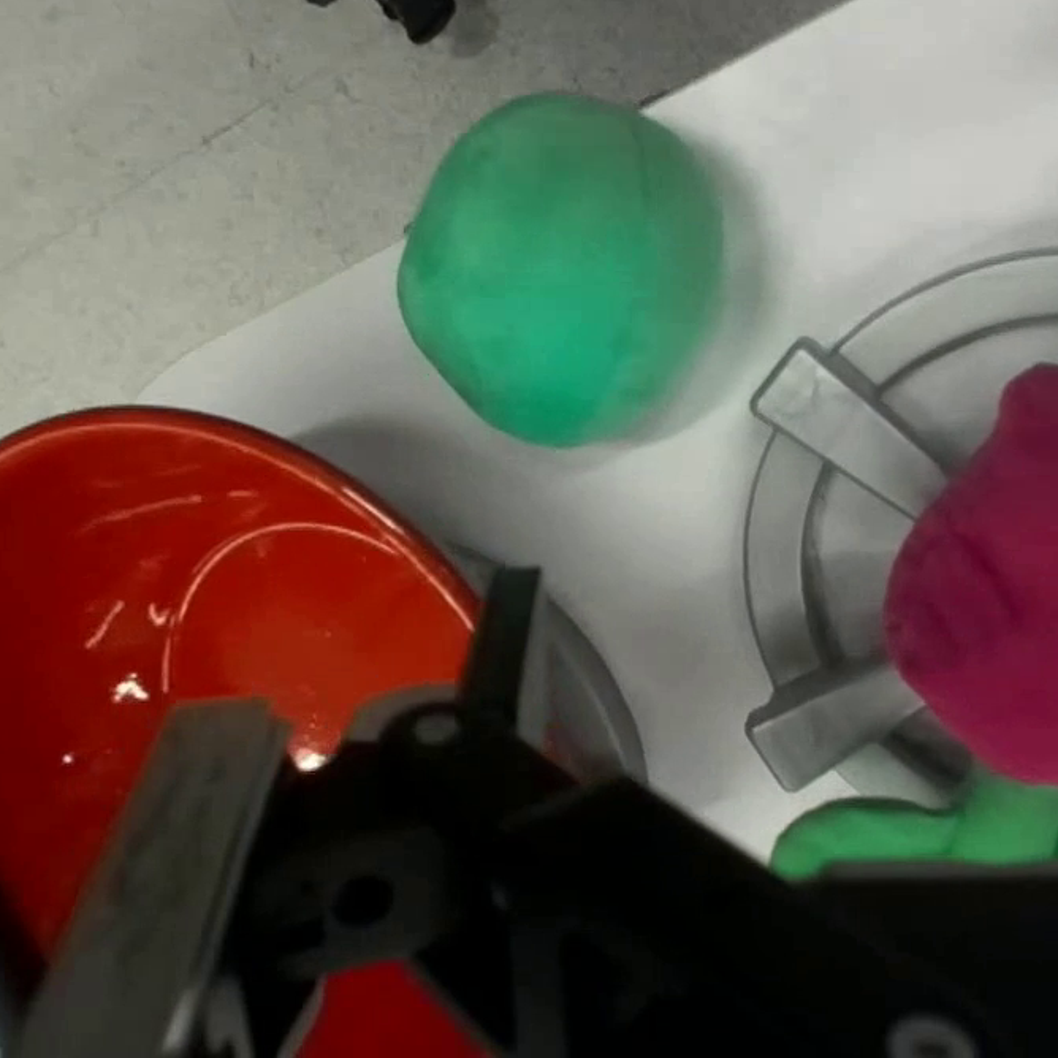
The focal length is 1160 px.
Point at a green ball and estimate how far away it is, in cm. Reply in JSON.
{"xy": [563, 252], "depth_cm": 20.5}
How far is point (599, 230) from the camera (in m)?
0.206
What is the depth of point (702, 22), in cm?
68.6
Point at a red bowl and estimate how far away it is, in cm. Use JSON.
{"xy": [146, 564], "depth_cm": 27.6}
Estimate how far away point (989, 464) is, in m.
0.198
